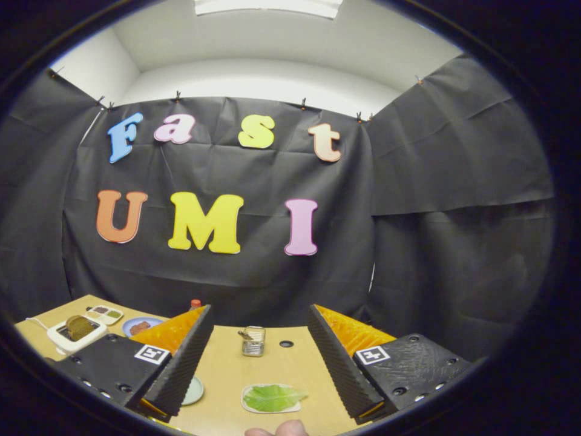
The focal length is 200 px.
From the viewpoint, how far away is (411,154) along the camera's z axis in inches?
29.49

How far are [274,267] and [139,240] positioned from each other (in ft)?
2.311

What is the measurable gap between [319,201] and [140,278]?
1038mm

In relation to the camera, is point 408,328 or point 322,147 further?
point 322,147

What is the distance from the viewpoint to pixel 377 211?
99.5 centimetres

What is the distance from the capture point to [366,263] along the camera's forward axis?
977 millimetres

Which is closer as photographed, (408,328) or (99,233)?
(408,328)

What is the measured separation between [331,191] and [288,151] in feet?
1.095

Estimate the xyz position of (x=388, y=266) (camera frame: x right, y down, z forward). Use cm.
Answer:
(50.0, 27.2, 85.7)

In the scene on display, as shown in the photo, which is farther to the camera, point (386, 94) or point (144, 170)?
point (386, 94)

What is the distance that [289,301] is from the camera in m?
0.926

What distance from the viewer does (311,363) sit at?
1.527 feet

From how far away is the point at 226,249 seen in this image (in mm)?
877

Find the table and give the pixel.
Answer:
[229,369]

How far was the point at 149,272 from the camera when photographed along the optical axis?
0.741 m

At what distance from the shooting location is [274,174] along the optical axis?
3.176 ft

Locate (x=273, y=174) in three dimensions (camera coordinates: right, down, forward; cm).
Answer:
(-8.1, -25.2, 96.8)

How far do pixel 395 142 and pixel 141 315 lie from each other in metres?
1.596
